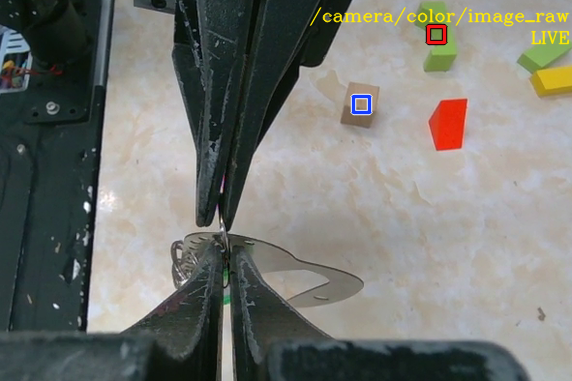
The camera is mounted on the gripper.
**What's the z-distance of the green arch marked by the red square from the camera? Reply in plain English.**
Somewhere near 45.0 centimeters.

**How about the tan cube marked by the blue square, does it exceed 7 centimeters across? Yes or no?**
no

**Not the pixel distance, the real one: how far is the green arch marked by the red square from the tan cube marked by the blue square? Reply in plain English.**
Best guess: 14.1 centimeters.

